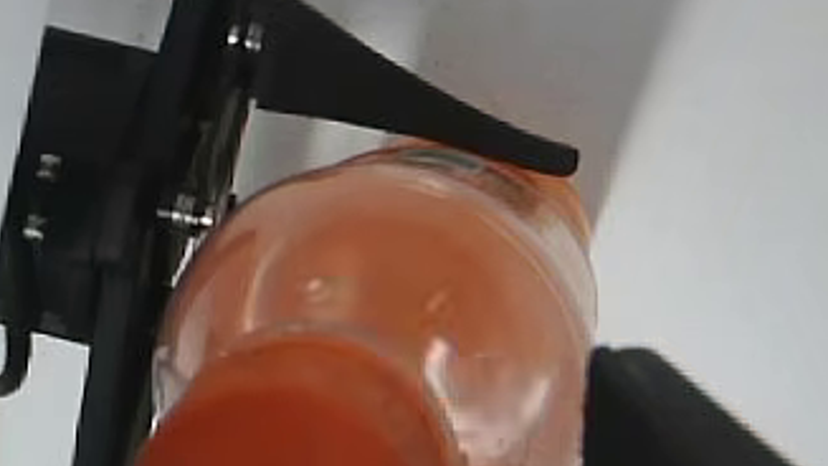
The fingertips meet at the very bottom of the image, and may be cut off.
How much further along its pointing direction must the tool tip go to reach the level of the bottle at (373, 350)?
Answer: The bottle at (373, 350): 0.8 centimeters.
